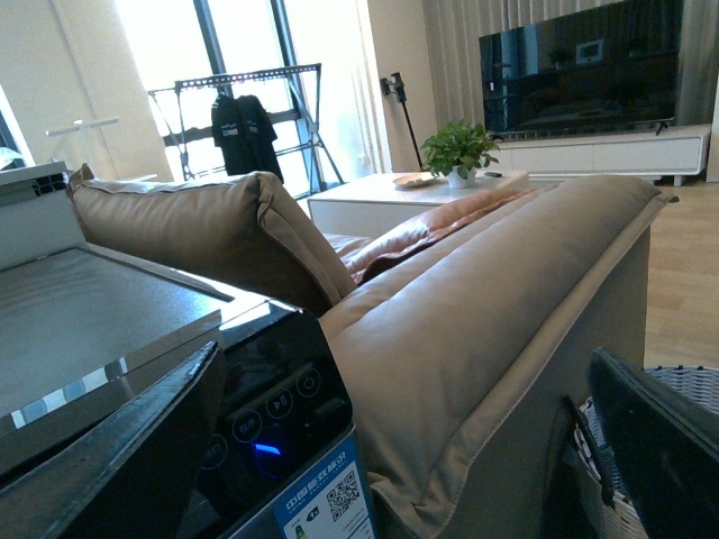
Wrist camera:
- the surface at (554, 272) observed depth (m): 0.67
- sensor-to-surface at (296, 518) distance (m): 0.32
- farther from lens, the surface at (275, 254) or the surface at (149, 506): surface at (275, 254)
